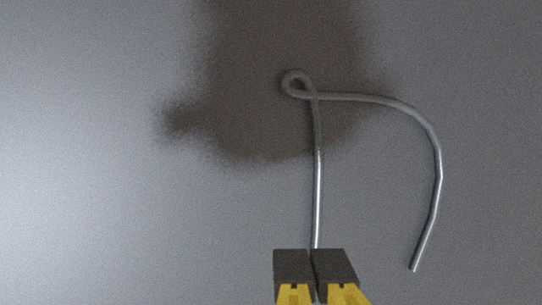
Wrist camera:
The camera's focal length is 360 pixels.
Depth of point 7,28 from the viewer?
5.3 inches
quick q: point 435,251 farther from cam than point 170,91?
yes
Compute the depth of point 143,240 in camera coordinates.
6.5 inches
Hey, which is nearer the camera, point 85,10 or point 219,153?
point 85,10
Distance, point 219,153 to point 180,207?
1.2 inches
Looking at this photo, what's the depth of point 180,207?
6.6 inches
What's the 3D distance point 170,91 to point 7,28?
2.5 inches
